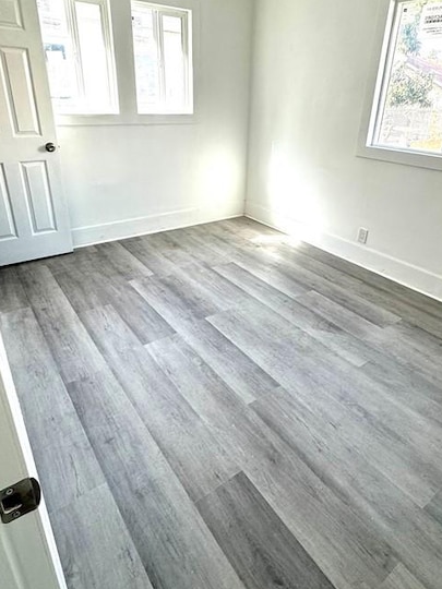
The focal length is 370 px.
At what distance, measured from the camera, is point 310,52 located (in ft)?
10.1

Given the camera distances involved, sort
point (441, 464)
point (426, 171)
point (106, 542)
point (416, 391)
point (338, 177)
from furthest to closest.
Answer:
point (338, 177), point (426, 171), point (416, 391), point (441, 464), point (106, 542)

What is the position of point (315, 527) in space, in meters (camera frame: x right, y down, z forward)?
(0.34, 0.81, 1.42)

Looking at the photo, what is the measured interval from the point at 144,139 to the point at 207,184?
0.89 m

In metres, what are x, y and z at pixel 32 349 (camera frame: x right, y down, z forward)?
(-1.08, 0.30, 2.24)

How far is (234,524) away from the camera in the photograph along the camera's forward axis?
1.43 metres

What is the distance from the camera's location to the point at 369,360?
86.2 inches

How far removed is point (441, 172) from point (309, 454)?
212 cm

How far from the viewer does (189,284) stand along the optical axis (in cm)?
294

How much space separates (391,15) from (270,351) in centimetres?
257

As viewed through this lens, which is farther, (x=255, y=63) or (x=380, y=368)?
(x=255, y=63)

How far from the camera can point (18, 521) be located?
53cm

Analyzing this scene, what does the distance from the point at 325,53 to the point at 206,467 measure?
3.24 meters

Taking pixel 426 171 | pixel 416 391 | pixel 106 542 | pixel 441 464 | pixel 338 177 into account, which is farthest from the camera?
pixel 338 177

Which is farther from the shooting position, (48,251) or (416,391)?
(48,251)

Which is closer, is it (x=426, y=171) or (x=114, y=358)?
(x=114, y=358)

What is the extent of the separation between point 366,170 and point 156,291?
1.98 m

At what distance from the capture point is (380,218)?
299 cm

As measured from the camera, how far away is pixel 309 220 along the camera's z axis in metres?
3.64

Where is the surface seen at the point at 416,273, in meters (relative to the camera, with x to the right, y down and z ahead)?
(1.54, -0.19, 2.87)

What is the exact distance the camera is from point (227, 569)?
131 centimetres

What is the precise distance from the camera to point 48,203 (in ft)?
10.3

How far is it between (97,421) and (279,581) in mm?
981
